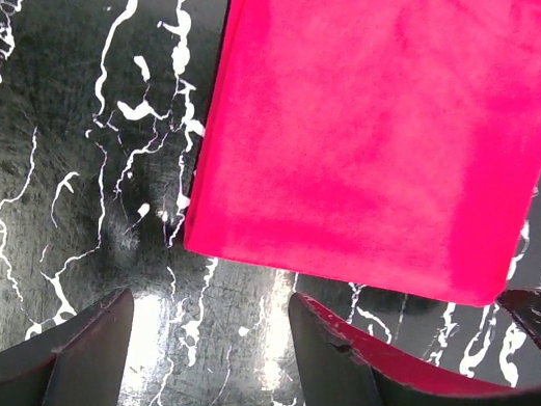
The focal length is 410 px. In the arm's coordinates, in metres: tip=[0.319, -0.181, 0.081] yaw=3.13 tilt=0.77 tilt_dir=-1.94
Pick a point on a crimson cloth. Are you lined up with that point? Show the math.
Crimson cloth: pixel (375, 142)
Spot straight below the gripper: (169, 270)
Gap right in the image ≈ 0.113 m
Gap up in the image ≈ 0.069 m
Image right, in the arm's axes = (cos(yaw), sin(yaw)) = (cos(3.13), sin(3.13)) = (-1.000, 0.012)
Image up, in the arm's axes = (-sin(yaw), cos(yaw)) = (-0.012, -1.000)
Move = gap right × image right + gap up × image up = 0.113 × (-1.000, 0.012) + 0.069 × (-0.012, -1.000) = (-0.114, -0.068) m
Goal = tip + move = (0.319, -0.181) + (-0.114, -0.068) = (0.205, -0.249) m
Distance to move = √((-0.114)² + (-0.068)²) = 0.133 m
Lined up (within 0.02 m)? 0.133 ≥ 0.02, so no
